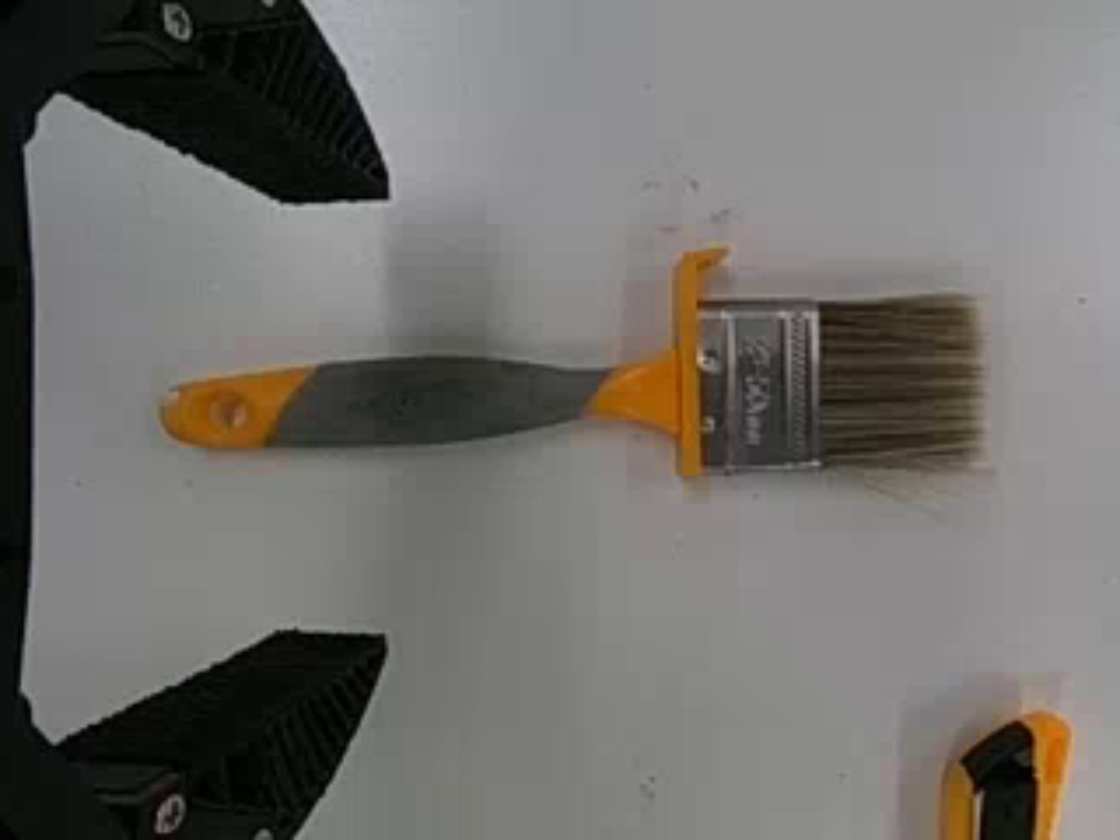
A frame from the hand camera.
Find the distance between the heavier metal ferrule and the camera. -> 21.4 cm
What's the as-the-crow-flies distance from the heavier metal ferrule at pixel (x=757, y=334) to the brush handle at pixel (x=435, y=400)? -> 9.1 cm
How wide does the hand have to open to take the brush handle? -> 2.3 cm
